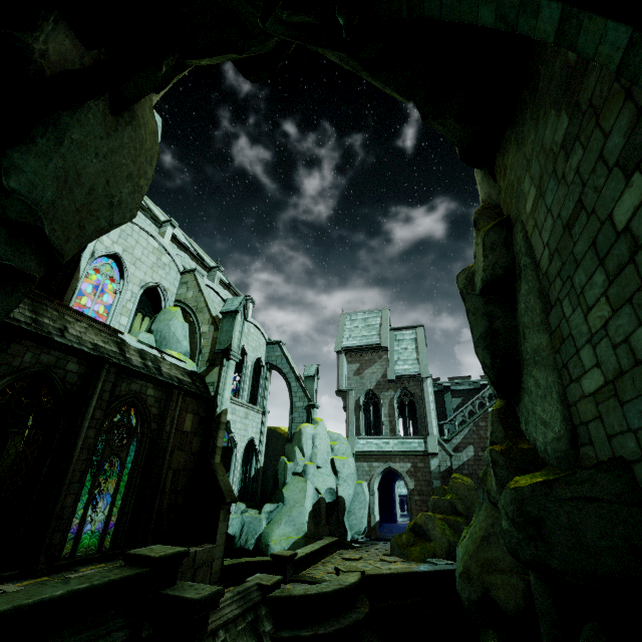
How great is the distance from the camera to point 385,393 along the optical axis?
29922mm

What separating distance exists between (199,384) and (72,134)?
442 inches

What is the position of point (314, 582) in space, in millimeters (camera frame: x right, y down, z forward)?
(-276, 11053, 13578)

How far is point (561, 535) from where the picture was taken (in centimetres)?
608

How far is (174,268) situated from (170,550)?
16.2 metres

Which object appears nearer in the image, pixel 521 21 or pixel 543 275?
pixel 521 21

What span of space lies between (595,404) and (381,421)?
23.7 meters

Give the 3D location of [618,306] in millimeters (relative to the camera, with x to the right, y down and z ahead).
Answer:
(4839, -237, 5223)

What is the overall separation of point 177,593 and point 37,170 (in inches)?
349

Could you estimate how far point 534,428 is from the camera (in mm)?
9062

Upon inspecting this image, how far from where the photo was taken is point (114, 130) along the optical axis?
807 centimetres

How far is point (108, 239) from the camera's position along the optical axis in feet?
51.7

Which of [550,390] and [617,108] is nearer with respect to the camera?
[617,108]

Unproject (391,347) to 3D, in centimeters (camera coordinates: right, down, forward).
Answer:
(722, 271, 3278)

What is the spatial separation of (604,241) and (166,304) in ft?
63.2

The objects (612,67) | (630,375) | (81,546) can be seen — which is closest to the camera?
(612,67)

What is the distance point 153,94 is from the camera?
37.0 feet

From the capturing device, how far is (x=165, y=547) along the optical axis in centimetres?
730

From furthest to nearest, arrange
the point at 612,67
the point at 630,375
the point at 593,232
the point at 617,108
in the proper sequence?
1. the point at 593,232
2. the point at 630,375
3. the point at 617,108
4. the point at 612,67

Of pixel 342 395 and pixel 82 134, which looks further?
pixel 342 395

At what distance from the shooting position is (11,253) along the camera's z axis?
6.36 meters

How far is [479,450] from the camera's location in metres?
26.1

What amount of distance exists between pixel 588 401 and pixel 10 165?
39.9 feet
